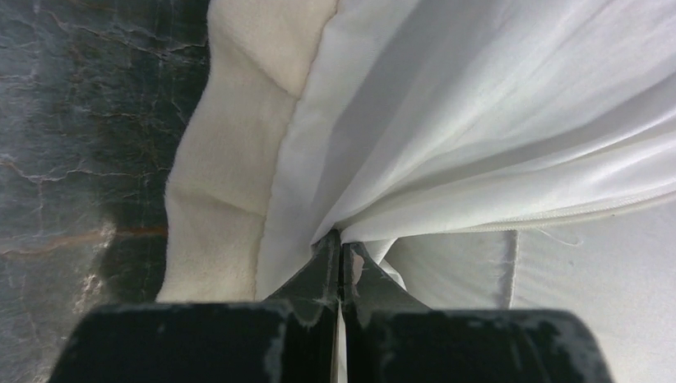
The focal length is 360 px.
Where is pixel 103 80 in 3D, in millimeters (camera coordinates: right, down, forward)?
(-95, -45, 145)

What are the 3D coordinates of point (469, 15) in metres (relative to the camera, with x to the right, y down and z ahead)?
(0.056, -0.075, 0.149)

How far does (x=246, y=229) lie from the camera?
175 millimetres

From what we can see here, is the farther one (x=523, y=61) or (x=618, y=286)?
(x=618, y=286)

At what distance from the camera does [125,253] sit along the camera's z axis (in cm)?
17.3

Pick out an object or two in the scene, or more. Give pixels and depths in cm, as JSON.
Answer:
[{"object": "cream frill", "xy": [214, 182], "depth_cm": 17.1}]

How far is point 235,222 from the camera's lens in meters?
0.175

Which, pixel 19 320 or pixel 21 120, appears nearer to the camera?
pixel 21 120

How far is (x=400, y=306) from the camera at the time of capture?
0.238 feet

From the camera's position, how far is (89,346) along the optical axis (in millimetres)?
32

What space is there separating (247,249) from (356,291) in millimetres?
107

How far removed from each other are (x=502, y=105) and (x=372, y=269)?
0.108 metres

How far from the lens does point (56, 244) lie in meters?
0.153

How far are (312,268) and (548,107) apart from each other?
13.9 cm

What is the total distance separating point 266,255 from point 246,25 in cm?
10.5

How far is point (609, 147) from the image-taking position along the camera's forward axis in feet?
0.575

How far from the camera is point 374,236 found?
0.145m

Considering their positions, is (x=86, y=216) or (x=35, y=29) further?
(x=86, y=216)
